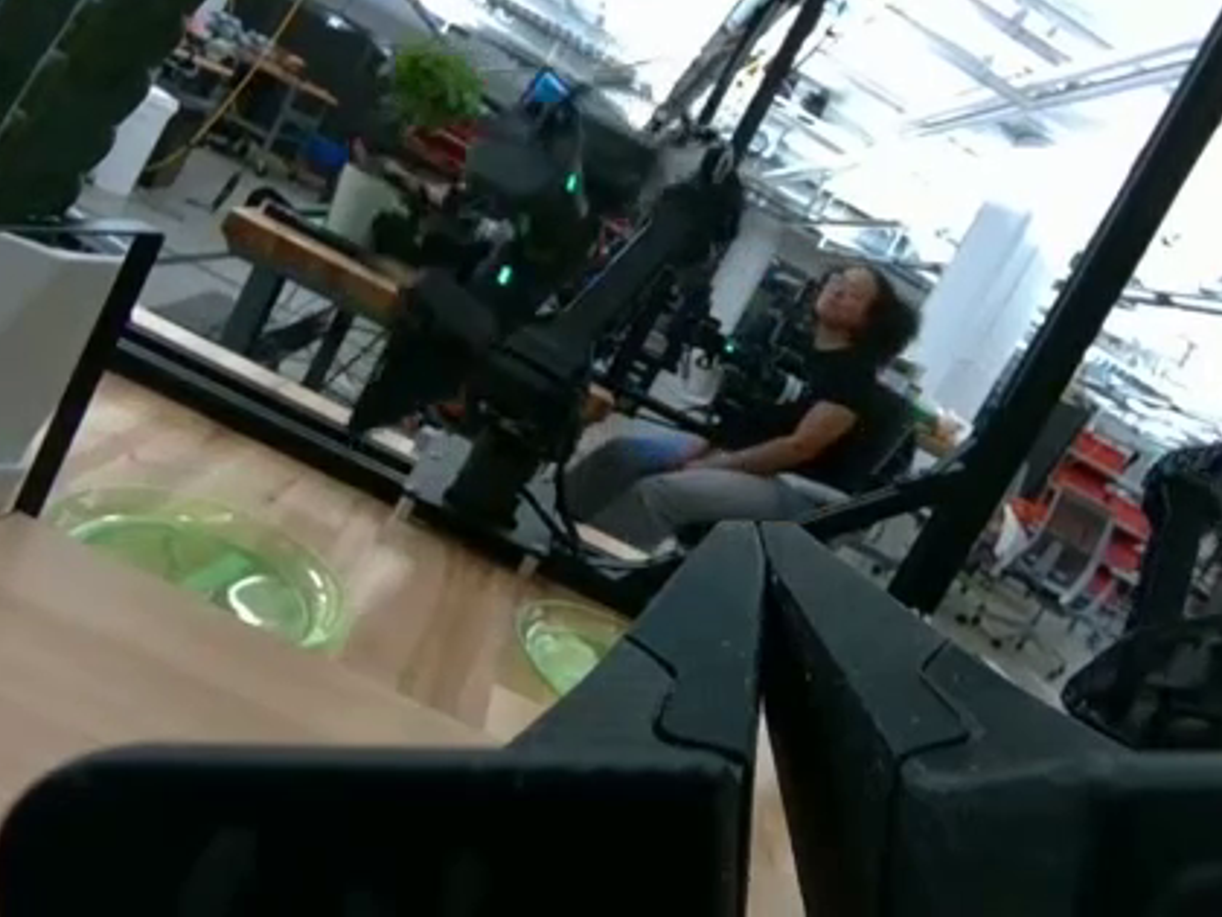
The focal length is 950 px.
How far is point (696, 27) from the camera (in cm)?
482.7
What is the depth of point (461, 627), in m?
0.62
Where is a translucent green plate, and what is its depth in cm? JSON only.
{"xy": [187, 540], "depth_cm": 55.1}
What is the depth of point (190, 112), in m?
4.63
